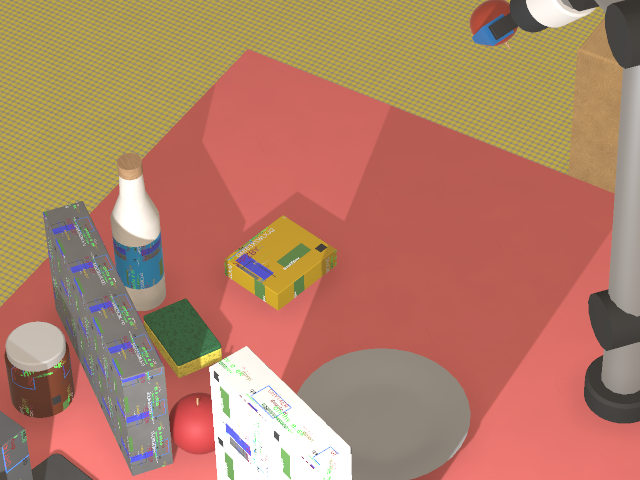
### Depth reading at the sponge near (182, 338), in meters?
About 3.11 m

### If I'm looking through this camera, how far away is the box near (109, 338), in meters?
About 2.92 m

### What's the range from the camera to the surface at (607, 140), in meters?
About 4.58 m

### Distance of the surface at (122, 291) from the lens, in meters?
About 2.97 m

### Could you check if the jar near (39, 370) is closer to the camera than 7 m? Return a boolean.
True

